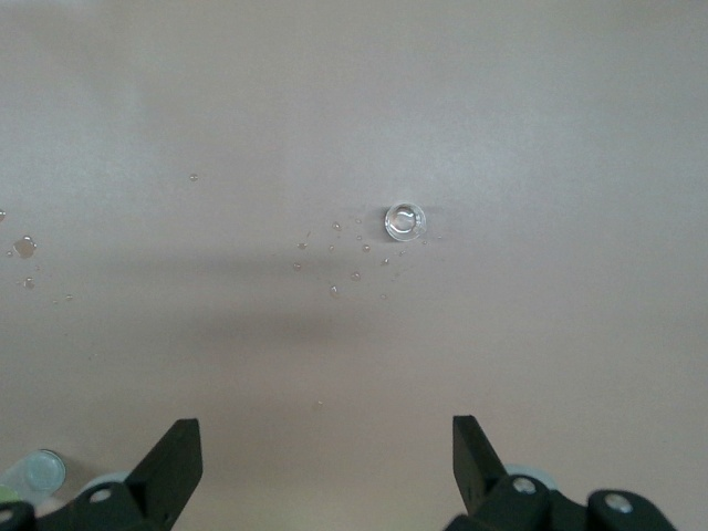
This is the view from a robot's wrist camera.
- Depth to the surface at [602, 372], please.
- Approximately 62.4 cm.
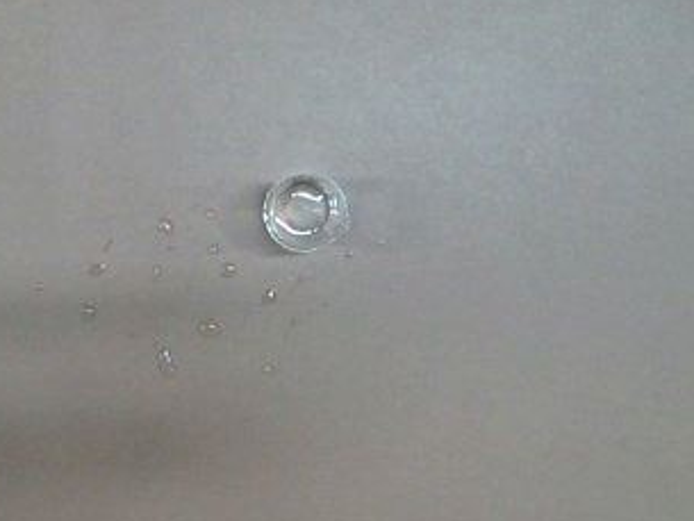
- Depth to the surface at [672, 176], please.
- Approximately 62.3 cm.
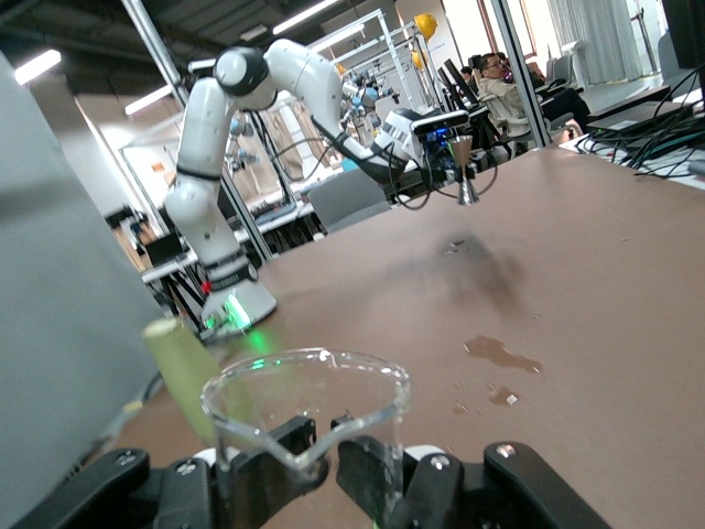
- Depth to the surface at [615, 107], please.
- Approximately 138.9 cm.
